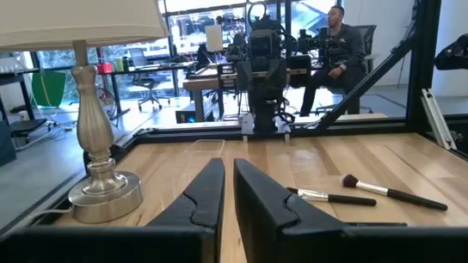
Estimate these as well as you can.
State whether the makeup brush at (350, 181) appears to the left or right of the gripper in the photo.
Right
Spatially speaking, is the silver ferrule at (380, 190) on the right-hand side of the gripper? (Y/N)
Y
